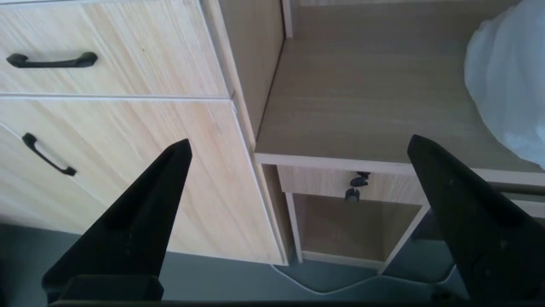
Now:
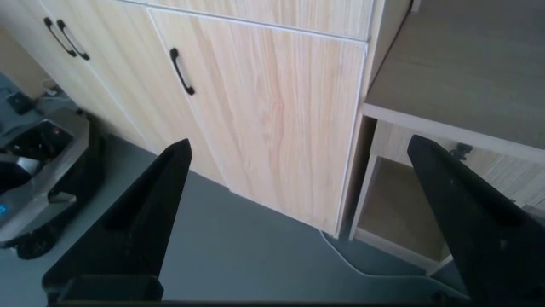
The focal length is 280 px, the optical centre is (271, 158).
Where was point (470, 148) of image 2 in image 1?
[368, 174]
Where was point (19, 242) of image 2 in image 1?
out of view
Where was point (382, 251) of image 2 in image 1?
[334, 264]
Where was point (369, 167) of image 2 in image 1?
[289, 203]
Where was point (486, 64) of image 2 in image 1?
[364, 82]
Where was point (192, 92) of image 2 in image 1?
[72, 172]
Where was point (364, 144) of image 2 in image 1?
[275, 183]
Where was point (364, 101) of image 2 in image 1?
[254, 150]
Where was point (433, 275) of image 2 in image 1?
[384, 273]
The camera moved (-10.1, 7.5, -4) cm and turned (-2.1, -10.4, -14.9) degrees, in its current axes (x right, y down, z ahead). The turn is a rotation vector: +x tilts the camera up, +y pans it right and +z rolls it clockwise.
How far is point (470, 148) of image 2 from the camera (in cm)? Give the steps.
Match in image 1: (368, 174)
Lens distortion: small
Corrected for the turn = (368, 174) rotated by (2.1, 10.4, 14.9) degrees = (422, 198)
Shift in y = 198 − 148 = 50 px
Pixels from centre = 198 − 158 = 40 px
Depth = (focal length × move down − pixels from centre × move ahead) ÷ shift = (280 × 7.5 − 40 × (-4)) ÷ 50 = (2100 − (-160)) ÷ 50 = 2260 ÷ 50 = 45.2 cm
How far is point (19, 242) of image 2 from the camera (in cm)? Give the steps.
Match in image 1: out of view, so can't triangulate
Depth by eye ≈ 98.6 cm
